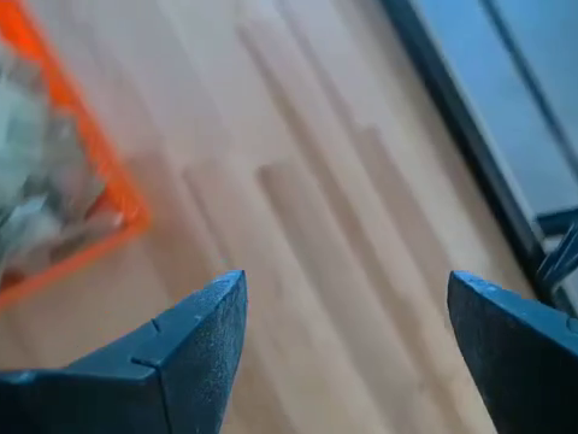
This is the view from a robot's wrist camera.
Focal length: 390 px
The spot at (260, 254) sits 28.8 centimetres from the camera.
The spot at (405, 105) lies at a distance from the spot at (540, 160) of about 149.7 centimetres.
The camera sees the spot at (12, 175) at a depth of 21.9 centimetres.
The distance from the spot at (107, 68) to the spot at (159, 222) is 11.6 centimetres.
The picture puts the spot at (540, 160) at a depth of 152.0 centimetres.
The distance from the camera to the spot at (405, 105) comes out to 34.7 centimetres.
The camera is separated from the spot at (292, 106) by 31.7 centimetres.
